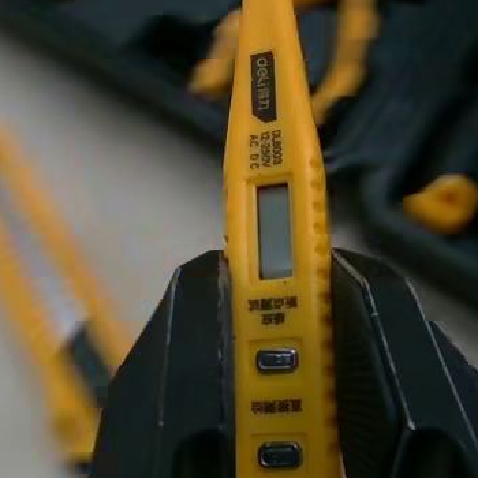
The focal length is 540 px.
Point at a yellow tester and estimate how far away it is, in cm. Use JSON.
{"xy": [279, 381], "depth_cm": 8.1}
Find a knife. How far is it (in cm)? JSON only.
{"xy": [18, 279], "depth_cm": 18.5}
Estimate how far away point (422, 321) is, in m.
0.068
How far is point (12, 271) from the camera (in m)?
0.186
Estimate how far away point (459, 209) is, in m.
0.180
